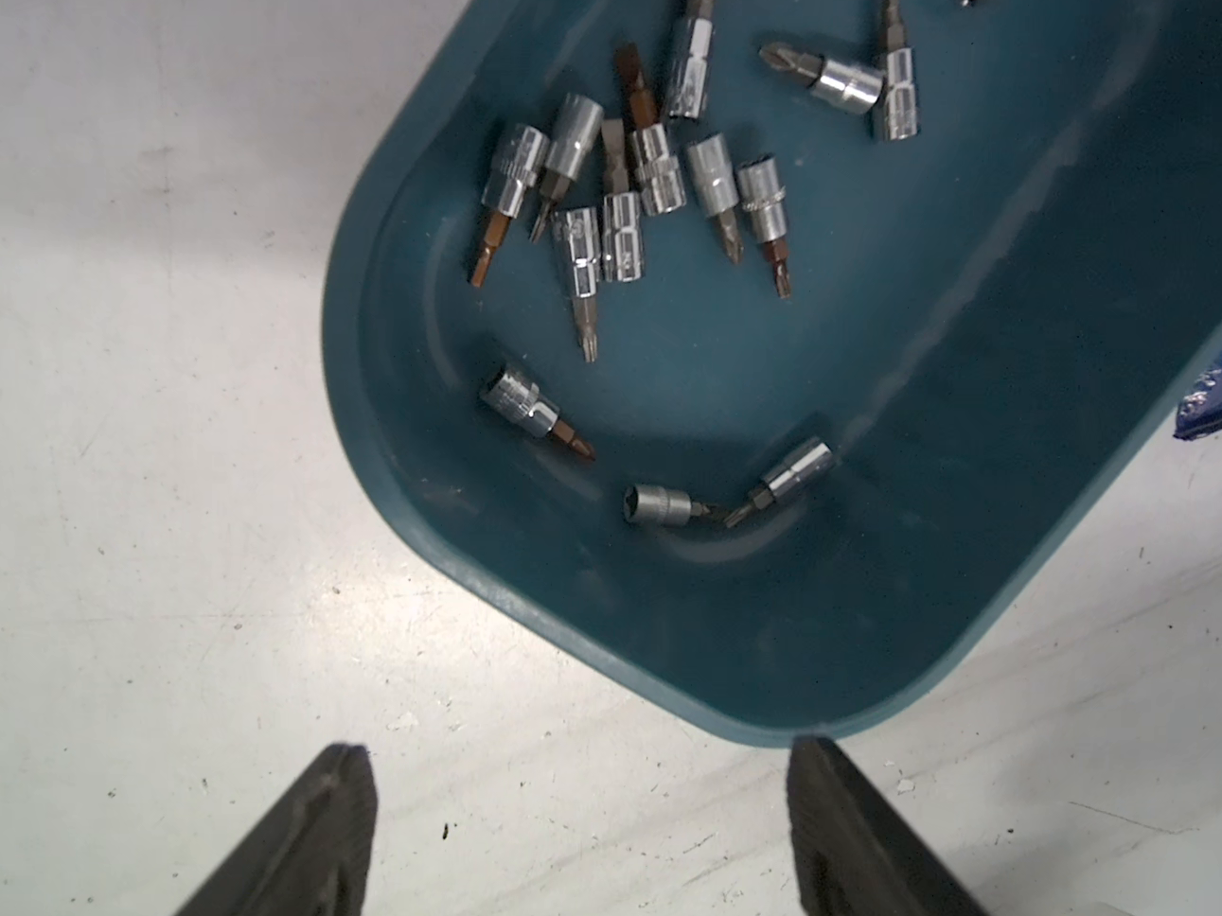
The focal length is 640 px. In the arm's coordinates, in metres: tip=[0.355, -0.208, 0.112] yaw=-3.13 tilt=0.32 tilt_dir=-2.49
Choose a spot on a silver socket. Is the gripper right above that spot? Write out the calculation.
Silver socket: pixel (521, 151)
Spot straight below the gripper: (508, 630)
Offset right in the picture ≈ 0.016 m
Offset up in the picture ≈ 0.087 m
Picture right, in the arm's axes = (cos(yaw), sin(yaw)) = (cos(-3.13), sin(-3.13)) = (-1.000, -0.012)
Picture up, in the arm's axes = (-sin(yaw), cos(yaw)) = (0.012, -1.000)
Move = offset right * picture right + offset up * picture up = 0.016 * (-1.000, -0.012) + 0.087 * (0.012, -1.000) = (-0.015, -0.087) m
Target = tip + move = (0.355, -0.208) + (-0.015, -0.087) = (0.340, -0.295) m
Length of the move = sqrt((-0.015)^2 + (-0.087)^2) = 0.088 m
Lined up (within 0.02 m)? 0.088 >= 0.02, so no
